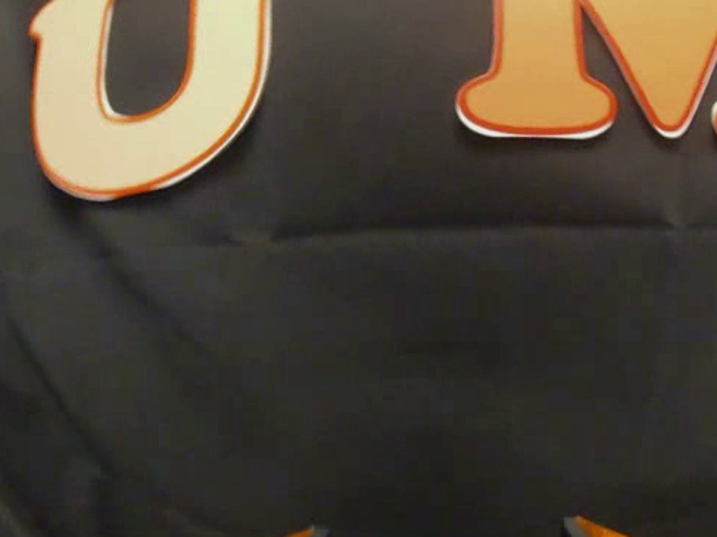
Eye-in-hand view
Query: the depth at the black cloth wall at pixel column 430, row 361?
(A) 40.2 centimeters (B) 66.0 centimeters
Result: A
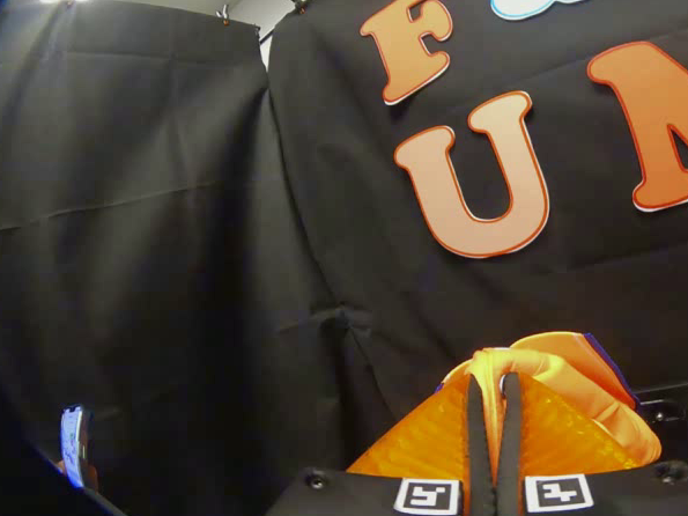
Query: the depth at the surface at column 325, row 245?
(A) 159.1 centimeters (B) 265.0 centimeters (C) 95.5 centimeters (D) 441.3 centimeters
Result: C
